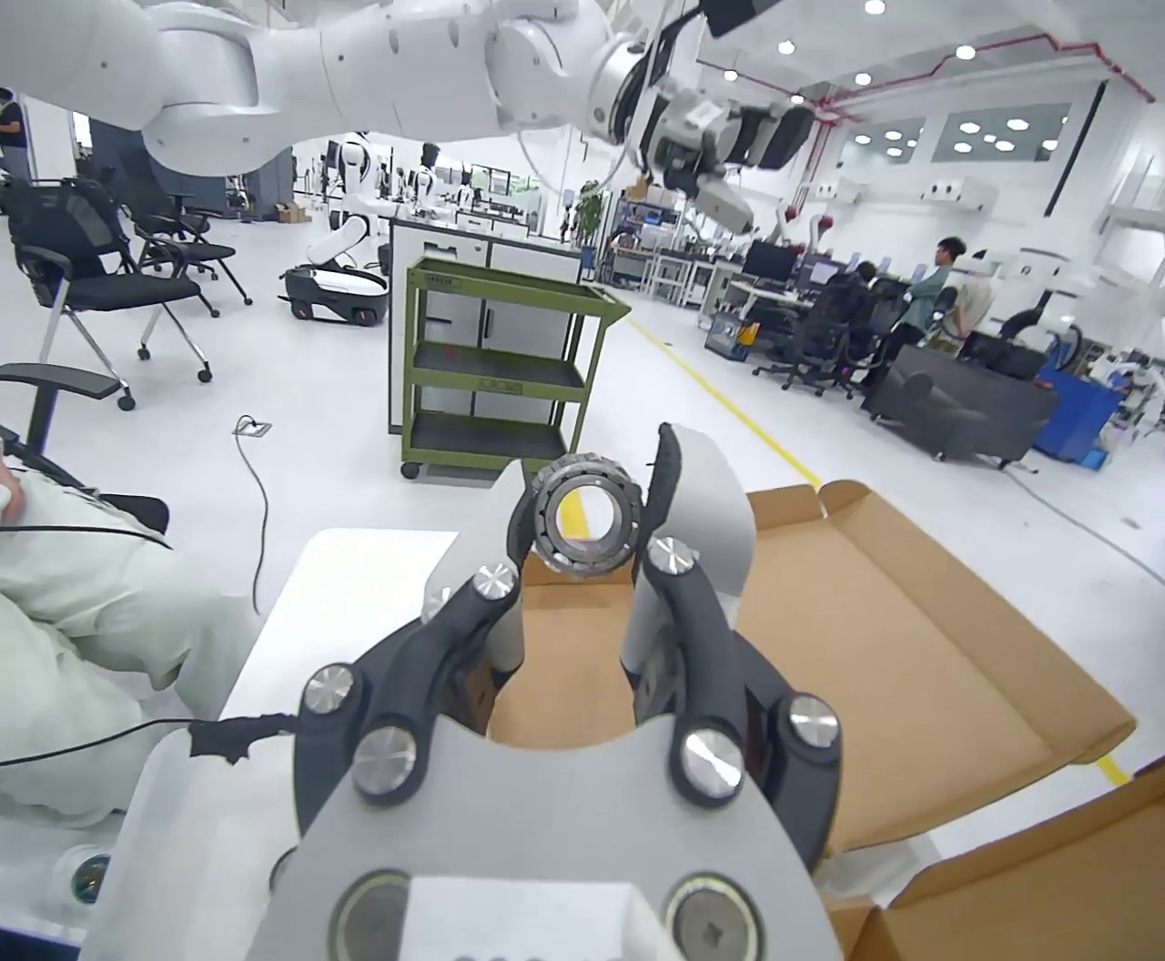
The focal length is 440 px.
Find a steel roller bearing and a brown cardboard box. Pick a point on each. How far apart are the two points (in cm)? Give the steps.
Steel roller bearing: at (580, 559), depth ≈ 11.8 cm
Brown cardboard box: at (957, 705), depth ≈ 32.6 cm
Offset in the image plane ≈ 36.0 cm
Depth offset = 32.6 - 11.8 = 20.8 cm
Straight-line distance = √(offset in the image plane² + depth offset²) = √(36.0² + 20.8²) = 41.6 cm
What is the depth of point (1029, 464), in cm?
302.7
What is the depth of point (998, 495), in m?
2.459
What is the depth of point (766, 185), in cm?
538.6
